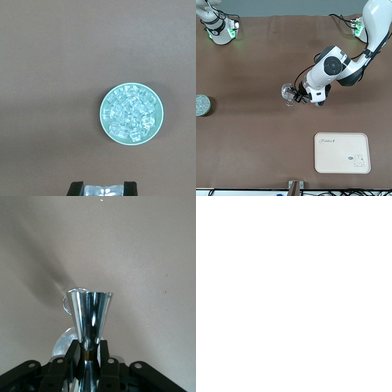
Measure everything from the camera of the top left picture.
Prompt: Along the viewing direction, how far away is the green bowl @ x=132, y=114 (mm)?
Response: Close to 582 mm.

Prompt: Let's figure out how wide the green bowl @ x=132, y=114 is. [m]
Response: My estimate is 0.14 m.

